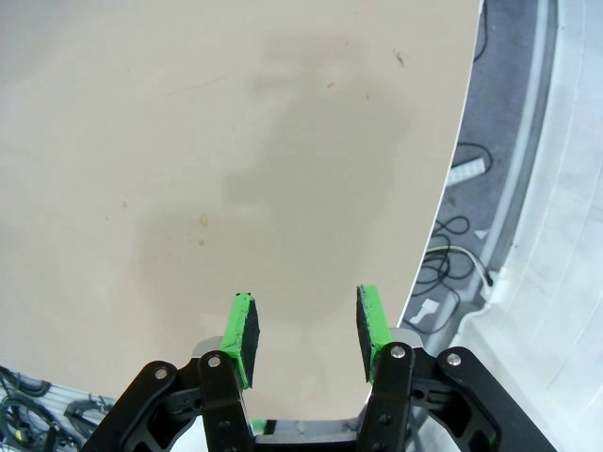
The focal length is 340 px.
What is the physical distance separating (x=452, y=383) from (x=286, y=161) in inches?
9.29

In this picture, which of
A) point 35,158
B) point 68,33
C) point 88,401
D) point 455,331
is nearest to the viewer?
point 68,33

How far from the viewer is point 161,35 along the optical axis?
23.3cm

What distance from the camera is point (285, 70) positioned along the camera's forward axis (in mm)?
259

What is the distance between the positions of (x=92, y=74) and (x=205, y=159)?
13.3 centimetres

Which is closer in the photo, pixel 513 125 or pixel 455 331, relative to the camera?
pixel 513 125

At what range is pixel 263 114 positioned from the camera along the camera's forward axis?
273 millimetres

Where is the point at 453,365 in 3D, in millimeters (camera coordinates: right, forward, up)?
(48, 95, -42)

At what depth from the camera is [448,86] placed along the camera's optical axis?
27.8cm

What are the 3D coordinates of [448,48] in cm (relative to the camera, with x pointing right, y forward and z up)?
(13.5, 26.3, 17.0)

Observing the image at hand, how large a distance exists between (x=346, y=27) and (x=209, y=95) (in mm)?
128

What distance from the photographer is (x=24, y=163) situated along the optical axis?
25.5cm

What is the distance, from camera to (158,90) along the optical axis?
0.253 meters

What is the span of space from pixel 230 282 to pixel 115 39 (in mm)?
255

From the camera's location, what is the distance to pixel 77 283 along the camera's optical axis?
314 millimetres

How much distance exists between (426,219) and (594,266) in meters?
1.011

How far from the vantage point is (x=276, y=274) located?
1.104ft

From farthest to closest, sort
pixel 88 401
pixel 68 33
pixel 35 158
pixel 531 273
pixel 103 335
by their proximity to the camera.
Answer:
1. pixel 531 273
2. pixel 88 401
3. pixel 103 335
4. pixel 35 158
5. pixel 68 33

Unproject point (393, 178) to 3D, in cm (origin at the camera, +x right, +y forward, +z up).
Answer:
(8.5, 30.9, 5.1)

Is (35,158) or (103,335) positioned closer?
(35,158)

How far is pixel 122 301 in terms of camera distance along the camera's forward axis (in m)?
0.329

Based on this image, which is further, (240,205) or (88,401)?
(88,401)

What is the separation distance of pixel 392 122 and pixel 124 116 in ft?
0.776
